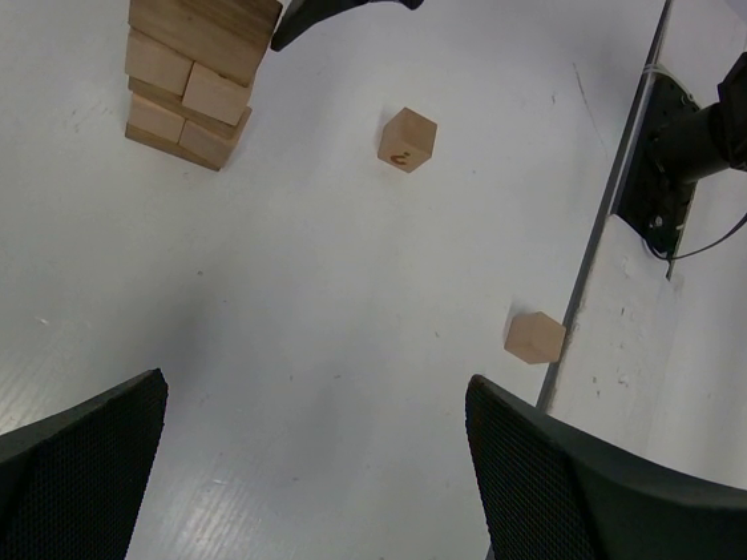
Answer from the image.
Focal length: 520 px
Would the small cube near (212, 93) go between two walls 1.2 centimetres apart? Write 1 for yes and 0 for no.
0
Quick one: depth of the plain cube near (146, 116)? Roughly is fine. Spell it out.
twenty-nine centimetres
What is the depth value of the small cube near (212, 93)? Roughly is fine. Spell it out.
twenty-six centimetres
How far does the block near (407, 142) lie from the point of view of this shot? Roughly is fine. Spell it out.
thirty-seven centimetres
